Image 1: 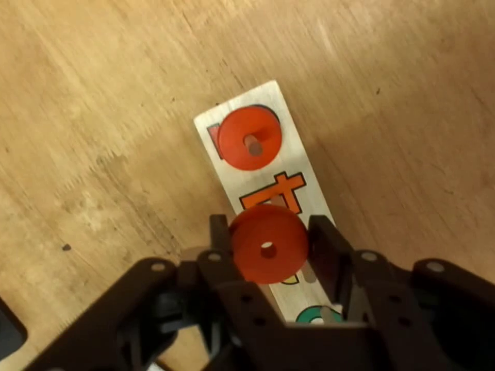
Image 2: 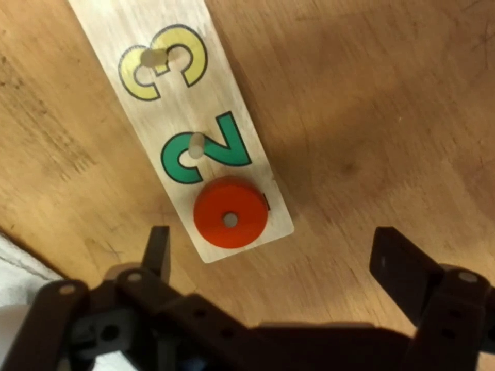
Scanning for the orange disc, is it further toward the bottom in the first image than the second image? no
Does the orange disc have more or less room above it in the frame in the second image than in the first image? more
